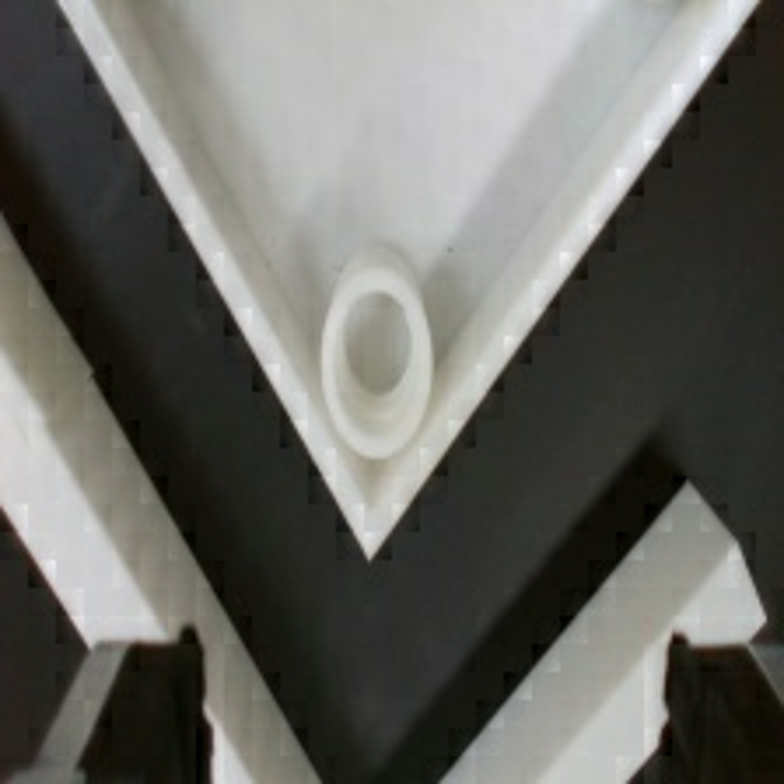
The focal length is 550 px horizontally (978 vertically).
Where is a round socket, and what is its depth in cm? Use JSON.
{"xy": [376, 351], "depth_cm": 18.6}
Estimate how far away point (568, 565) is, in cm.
20.3
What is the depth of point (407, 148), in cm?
17.5
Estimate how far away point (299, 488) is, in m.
0.193
